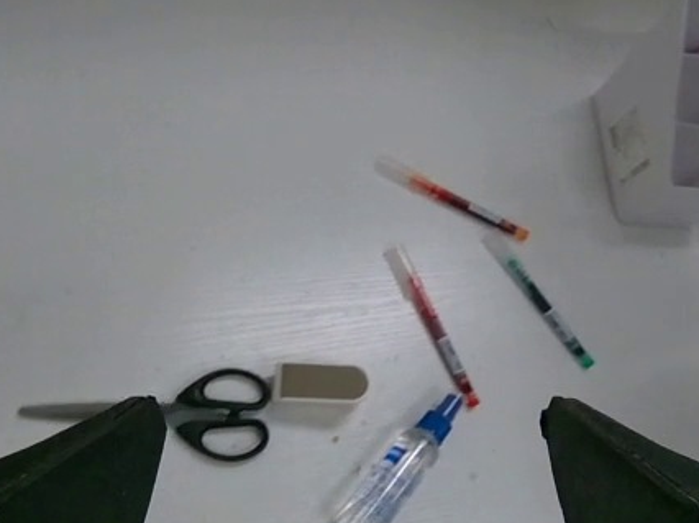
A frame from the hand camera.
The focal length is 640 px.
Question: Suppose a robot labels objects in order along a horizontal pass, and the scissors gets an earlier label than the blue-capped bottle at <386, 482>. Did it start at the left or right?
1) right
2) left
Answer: 2

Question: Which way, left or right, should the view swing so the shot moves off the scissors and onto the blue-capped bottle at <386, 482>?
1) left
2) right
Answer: 2

